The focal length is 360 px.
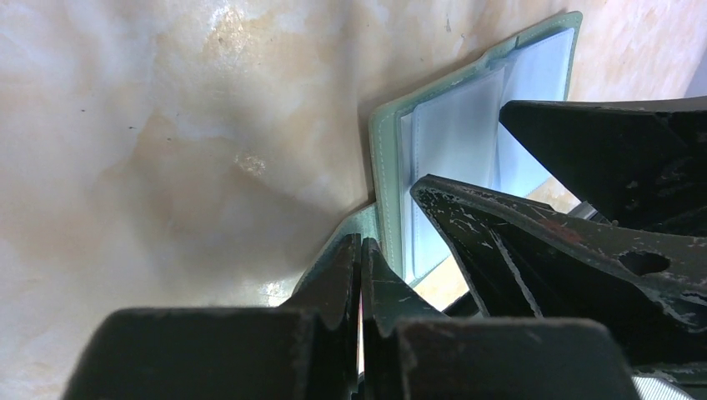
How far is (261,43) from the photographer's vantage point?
0.096 metres

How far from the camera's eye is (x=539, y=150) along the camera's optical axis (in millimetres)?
182

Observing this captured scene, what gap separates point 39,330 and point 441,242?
0.528 feet

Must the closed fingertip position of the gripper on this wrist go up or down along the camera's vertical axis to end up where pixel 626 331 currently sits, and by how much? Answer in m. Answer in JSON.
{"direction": "down", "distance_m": 0.017}

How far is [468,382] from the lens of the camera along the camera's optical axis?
0.029 metres

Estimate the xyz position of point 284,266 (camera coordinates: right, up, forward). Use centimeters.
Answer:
(-2.8, -2.5, 13.4)

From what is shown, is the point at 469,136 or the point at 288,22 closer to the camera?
the point at 288,22

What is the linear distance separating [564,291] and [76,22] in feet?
0.464

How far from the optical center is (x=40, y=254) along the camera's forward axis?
0.082 metres

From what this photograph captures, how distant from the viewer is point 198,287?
0.113 m

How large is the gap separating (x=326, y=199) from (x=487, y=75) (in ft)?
0.310

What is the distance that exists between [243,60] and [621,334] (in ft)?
0.422

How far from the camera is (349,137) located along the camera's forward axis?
13.0 centimetres

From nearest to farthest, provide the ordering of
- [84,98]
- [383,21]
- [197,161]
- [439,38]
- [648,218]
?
1. [84,98]
2. [197,161]
3. [383,21]
4. [439,38]
5. [648,218]

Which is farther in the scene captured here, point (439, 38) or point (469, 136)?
point (469, 136)

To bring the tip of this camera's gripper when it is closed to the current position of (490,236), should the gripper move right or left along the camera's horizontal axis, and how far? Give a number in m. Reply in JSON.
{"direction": "right", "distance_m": 0.045}

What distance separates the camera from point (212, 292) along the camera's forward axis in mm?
117

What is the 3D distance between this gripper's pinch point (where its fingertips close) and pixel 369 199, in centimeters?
2.0

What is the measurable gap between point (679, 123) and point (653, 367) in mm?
101

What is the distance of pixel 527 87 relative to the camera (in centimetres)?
18.8

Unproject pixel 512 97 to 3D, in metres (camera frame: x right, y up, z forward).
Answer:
(0.078, 0.053, 0.183)

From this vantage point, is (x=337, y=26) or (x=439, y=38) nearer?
(x=337, y=26)

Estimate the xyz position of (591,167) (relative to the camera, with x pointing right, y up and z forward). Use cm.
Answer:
(11.0, 1.5, 17.0)

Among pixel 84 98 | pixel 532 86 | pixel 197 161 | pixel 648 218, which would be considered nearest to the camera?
pixel 84 98

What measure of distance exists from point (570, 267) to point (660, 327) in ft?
0.080

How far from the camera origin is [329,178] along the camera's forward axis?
13.2 cm

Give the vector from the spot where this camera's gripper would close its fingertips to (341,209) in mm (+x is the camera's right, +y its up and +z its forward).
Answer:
(-7, 16, -7)
